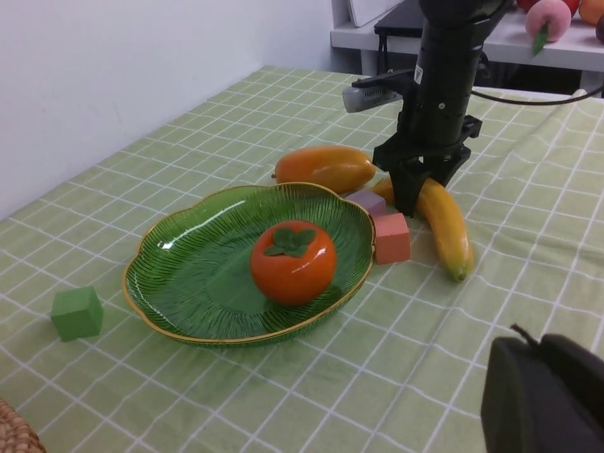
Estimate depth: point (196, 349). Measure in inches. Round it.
19 in

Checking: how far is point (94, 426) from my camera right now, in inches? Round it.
17 in

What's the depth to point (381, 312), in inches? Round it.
20 in

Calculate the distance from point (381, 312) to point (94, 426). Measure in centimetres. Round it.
25 cm

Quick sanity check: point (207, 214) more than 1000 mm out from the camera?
no

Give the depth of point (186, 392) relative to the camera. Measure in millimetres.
450 mm

